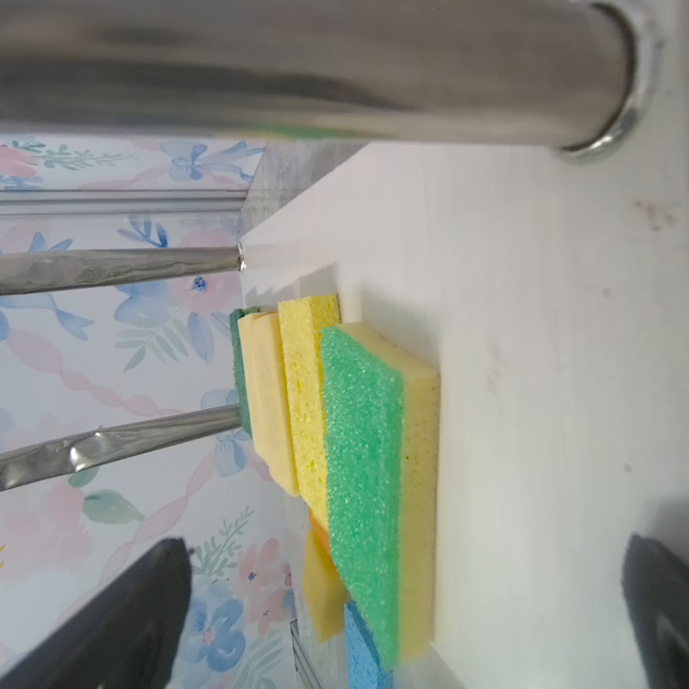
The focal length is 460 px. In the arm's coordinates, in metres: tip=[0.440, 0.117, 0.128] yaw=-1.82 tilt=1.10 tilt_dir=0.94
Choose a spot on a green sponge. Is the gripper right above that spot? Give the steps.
Green sponge: at (380, 386)
Spot straight below the gripper: (564, 500)
Gap right in the image ≈ -0.075 m
Gap up in the image ≈ 0.011 m
Image right, in the arm's axes = (cos(yaw), sin(yaw)) = (cos(-1.82), sin(-1.82)) = (-0.247, -0.969)
Image up, in the arm's axes = (-sin(yaw), cos(yaw)) = (0.969, -0.247)
Move = gap right × image right + gap up × image up = -0.075 × (-0.247, -0.969) + 0.011 × (0.969, -0.247) = (0.029, 0.070) m
Target = tip + move = (0.440, 0.117) + (0.029, 0.070) = (0.469, 0.187) m
Length of the move = √(0.029² + 0.070²) = 0.076 m
Lined up (within 0.02 m)? 0.076 ≥ 0.02, so no
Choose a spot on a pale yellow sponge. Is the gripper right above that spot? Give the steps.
Pale yellow sponge: at (307, 315)
Spot straight below the gripper: (564, 500)
Gap right in the image ≈ -0.160 m
Gap up in the image ≈ 0.024 m
Image right, in the arm's axes = (cos(yaw), sin(yaw)) = (cos(-1.82), sin(-1.82)) = (-0.247, -0.969)
Image up, in the arm's axes = (-sin(yaw), cos(yaw)) = (0.969, -0.247)
Move = gap right × image right + gap up × image up = -0.160 × (-0.247, -0.969) + 0.024 × (0.969, -0.247) = (0.063, 0.149) m
Target = tip + move = (0.440, 0.117) + (0.063, 0.149) = (0.503, 0.266) m
Length of the move = √(0.063² + 0.149²) = 0.162 m
Lined up (within 0.02 m)? 0.162 ≥ 0.02, so no
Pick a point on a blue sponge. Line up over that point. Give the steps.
Blue sponge: at (366, 677)
Spot straight below the gripper: (564, 500)
Gap right in the image ≈ -0.274 m
Gap up in the image ≈ -0.314 m
Image right, in the arm's axes = (cos(yaw), sin(yaw)) = (cos(-1.82), sin(-1.82)) = (-0.247, -0.969)
Image up, in the arm's axes = (-sin(yaw), cos(yaw)) = (0.969, -0.247)
Move = gap right × image right + gap up × image up = -0.274 × (-0.247, -0.969) + (-0.314) × (0.969, -0.247) = (-0.237, 0.343) m
Target = tip + move = (0.440, 0.117) + (-0.237, 0.343) = (0.203, 0.460) m
Length of the move = √((-0.237)² + 0.343²) = 0.417 m
Already lined up (within 0.02 m)? 0.417 ≥ 0.02, so no
